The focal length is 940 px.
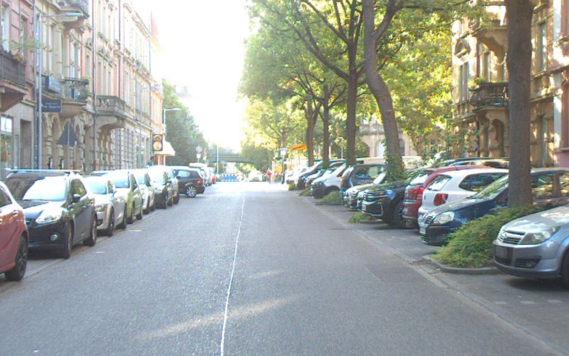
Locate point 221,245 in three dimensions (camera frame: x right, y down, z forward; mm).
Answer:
(-1275, 1309, 19222)

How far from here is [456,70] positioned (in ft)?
164

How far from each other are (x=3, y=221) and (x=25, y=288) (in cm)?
101

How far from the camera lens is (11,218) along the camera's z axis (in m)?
12.9

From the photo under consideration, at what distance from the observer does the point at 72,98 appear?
44784mm

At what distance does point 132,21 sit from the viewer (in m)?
69.8

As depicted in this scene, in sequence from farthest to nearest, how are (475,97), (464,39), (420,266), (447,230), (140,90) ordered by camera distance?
(140,90), (464,39), (475,97), (447,230), (420,266)

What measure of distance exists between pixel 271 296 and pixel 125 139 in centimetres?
5510

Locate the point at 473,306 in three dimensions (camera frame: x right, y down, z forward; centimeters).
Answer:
(216, 140, 1068)

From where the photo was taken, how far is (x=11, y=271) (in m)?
13.3

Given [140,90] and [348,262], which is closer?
[348,262]

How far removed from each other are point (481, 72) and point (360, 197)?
18.2 meters

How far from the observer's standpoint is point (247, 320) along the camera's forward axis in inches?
385

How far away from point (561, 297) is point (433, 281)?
7.26 ft

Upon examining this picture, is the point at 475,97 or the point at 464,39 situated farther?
the point at 464,39

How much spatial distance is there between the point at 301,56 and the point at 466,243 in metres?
29.4

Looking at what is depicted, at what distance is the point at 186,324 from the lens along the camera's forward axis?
942 centimetres

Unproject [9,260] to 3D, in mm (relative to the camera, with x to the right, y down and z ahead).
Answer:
(-3744, 1068, 12891)

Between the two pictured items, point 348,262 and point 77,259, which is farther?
point 77,259

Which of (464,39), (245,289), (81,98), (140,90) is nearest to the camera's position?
(245,289)

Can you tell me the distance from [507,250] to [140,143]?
6372cm

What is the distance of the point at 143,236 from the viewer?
22377 millimetres

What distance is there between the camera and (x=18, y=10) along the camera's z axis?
35.6 m
